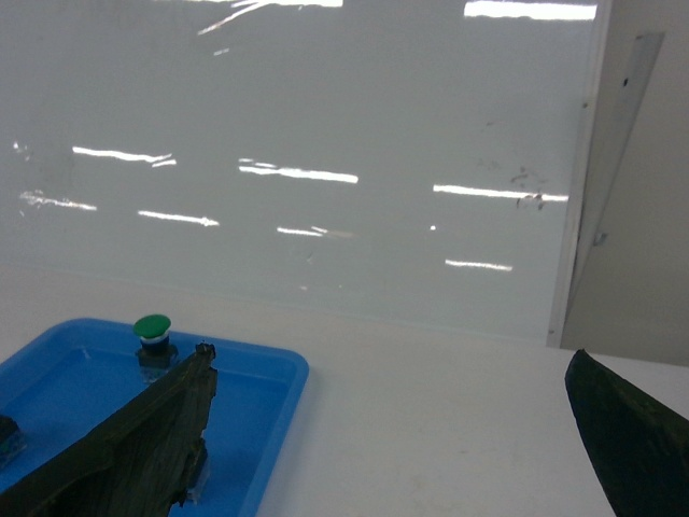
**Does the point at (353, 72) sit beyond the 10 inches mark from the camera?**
yes

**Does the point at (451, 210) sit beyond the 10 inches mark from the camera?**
yes

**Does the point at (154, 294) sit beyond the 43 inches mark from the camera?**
no

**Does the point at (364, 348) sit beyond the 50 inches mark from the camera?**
no

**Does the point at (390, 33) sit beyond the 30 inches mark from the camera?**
no

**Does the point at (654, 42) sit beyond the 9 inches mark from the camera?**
yes

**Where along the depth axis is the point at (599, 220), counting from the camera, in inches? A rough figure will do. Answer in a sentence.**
Relative to the camera, the point at (599, 220) sits at a depth of 23 inches.

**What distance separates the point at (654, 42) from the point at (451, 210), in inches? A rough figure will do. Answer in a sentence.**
The point at (451, 210) lies at a distance from the point at (654, 42) of about 12 inches.

